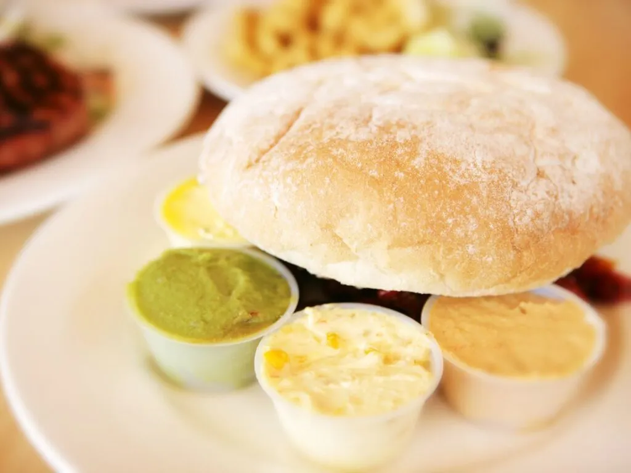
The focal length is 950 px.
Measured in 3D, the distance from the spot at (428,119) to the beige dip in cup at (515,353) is 0.091 meters.
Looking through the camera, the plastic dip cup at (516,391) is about 0.319 meters away.
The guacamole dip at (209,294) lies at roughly 0.340 meters from the camera.
